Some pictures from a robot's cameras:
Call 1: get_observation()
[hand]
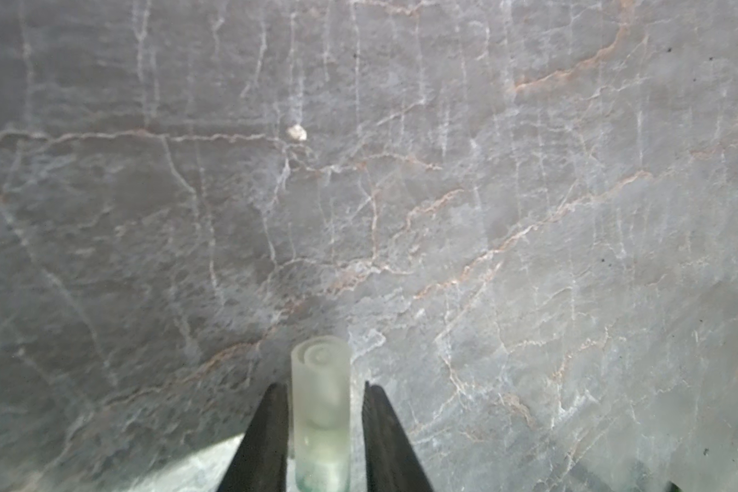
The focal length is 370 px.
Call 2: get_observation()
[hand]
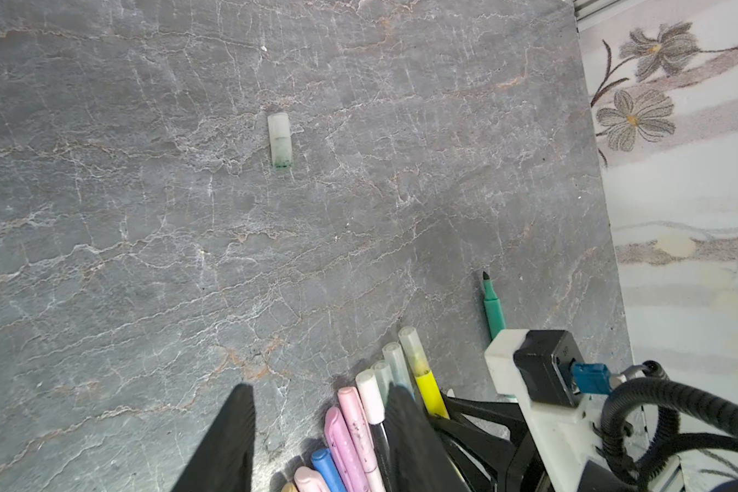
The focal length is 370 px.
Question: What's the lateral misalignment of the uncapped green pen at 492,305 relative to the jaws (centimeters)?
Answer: Right: 17.4 cm.

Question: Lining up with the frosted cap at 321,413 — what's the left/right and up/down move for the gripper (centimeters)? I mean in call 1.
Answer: Right: 0.0 cm, then down: 0.3 cm.

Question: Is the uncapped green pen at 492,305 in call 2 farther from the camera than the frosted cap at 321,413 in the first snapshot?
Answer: Yes.

